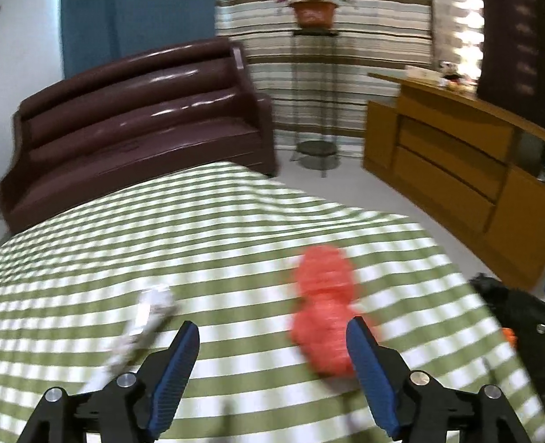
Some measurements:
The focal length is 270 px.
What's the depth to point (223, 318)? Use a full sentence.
Point (223, 318) has a depth from the camera of 7.8 in.

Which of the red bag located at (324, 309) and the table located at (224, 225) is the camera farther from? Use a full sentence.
When the red bag located at (324, 309) and the table located at (224, 225) are compared by camera distance, the farther is the table.

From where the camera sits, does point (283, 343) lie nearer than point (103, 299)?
yes

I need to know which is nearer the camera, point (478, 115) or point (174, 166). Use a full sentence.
Weighing point (478, 115) against point (174, 166) for camera distance, the nearer is point (478, 115).

